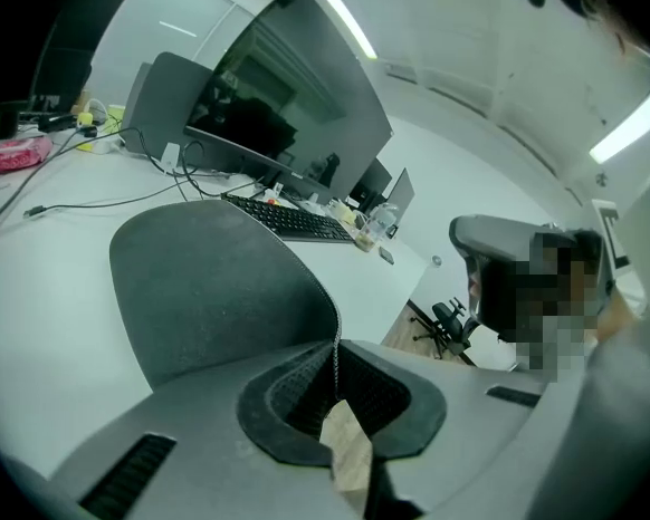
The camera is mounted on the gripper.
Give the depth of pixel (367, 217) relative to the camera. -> 3.9 feet.
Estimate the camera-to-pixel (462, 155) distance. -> 6.3 feet.
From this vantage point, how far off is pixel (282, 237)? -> 1.1 feet.
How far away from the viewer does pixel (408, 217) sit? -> 8.0 feet.
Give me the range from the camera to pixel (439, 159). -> 7.0 feet.
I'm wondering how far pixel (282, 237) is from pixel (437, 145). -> 10.5 feet.
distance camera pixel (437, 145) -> 6.9 feet.
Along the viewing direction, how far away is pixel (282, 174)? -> 1.6 feet.
